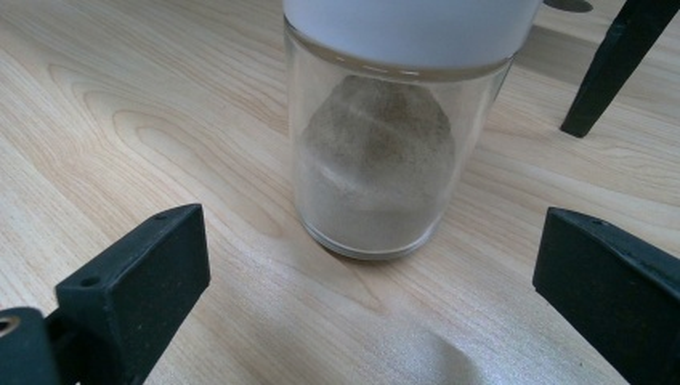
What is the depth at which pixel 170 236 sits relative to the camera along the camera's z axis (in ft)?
0.234

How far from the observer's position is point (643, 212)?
141 mm

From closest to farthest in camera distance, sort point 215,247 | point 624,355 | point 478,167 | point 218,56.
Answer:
1. point 624,355
2. point 215,247
3. point 478,167
4. point 218,56

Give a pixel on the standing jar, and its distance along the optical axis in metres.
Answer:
(374, 161), 0.086 metres

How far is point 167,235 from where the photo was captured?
70mm

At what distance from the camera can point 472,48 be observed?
64 mm

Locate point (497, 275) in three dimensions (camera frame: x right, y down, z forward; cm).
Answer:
(5.4, 2.8, 11.9)

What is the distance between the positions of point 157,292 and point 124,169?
97 mm

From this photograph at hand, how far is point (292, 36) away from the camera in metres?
0.074

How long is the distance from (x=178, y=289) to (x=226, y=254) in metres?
0.046

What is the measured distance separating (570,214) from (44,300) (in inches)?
5.67

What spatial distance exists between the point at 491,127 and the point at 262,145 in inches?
4.38

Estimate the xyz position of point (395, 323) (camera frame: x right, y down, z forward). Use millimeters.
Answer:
(17, 40, 107)

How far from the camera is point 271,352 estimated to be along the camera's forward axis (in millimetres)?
100

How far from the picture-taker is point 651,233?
13.4 centimetres

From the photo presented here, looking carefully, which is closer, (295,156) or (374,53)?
(374,53)

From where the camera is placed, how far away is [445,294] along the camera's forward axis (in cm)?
11.4

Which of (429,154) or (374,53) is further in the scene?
(429,154)

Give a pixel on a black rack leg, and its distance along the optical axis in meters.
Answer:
(605, 68), 0.148 meters
